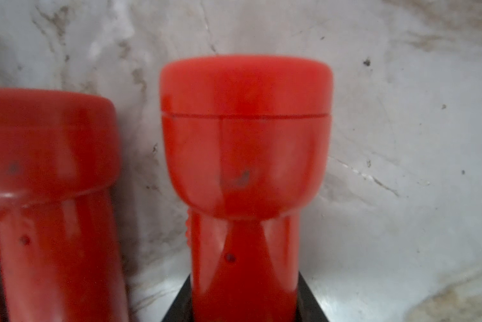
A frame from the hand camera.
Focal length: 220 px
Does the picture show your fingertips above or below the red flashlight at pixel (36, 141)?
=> below
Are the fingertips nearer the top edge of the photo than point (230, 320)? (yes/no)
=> yes
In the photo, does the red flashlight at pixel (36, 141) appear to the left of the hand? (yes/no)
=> yes
